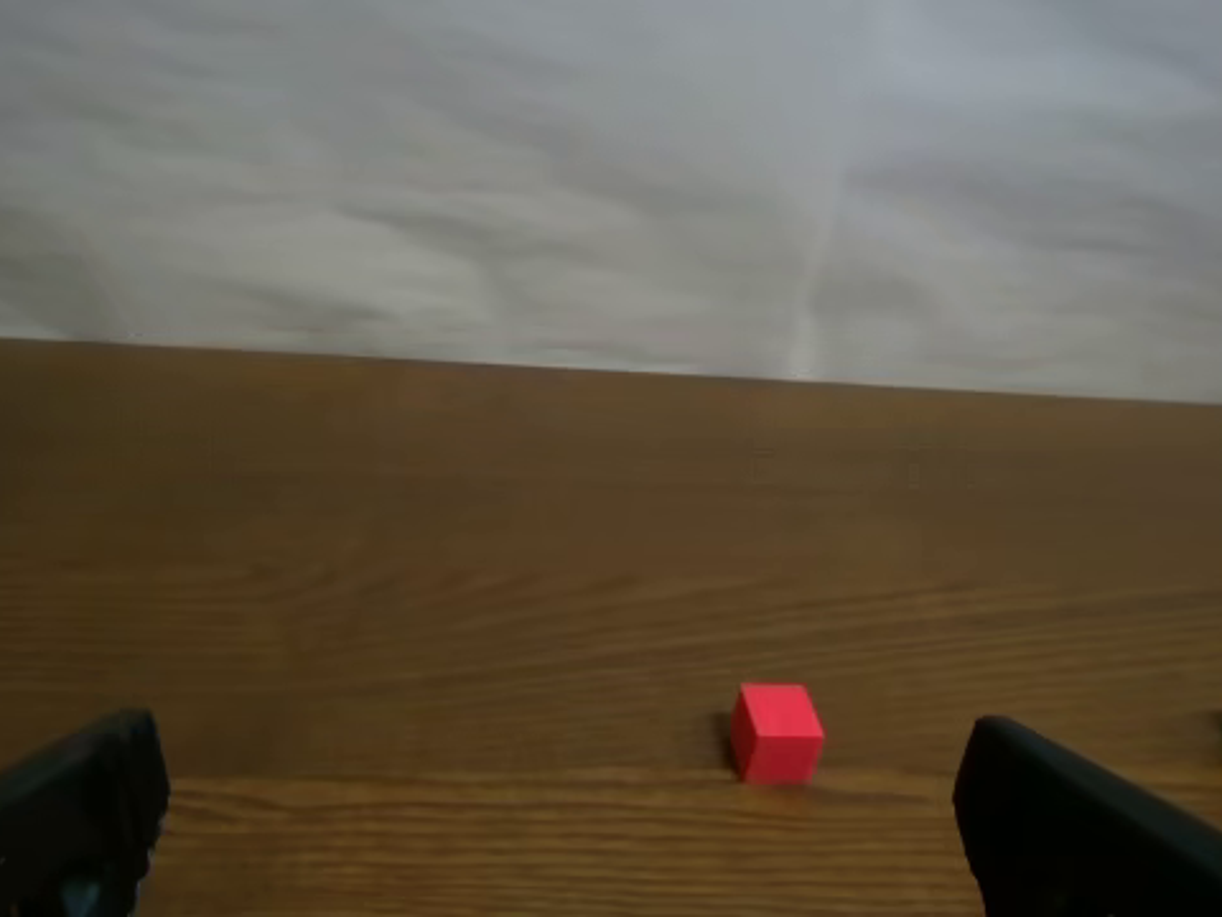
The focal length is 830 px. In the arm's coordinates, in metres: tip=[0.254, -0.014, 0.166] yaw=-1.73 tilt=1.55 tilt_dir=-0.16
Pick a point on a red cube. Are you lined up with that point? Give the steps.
Red cube: pixel (775, 717)
Where the gripper would land, going straight down: below the image
Gap right in the image ≈ 0.090 m
Gap up in the image ≈ 0.165 m
Image right, in the arm's axes = (cos(yaw), sin(yaw)) = (cos(-1.73), sin(-1.73)) = (-0.159, -0.987)
Image up, in the arm's axes = (-sin(yaw), cos(yaw)) = (0.987, -0.159)
Move = gap right × image right + gap up × image up = 0.090 × (-0.159, -0.987) + 0.165 × (0.987, -0.159) = (0.149, -0.115) m
New position = tip + move = (0.254, -0.014) + (0.149, -0.115) = (0.403, -0.129) m
Distance to move = √(0.149² + (-0.115)²) = 0.188 m
Lined up (within 0.02 m)? 0.188 ≥ 0.02, so no
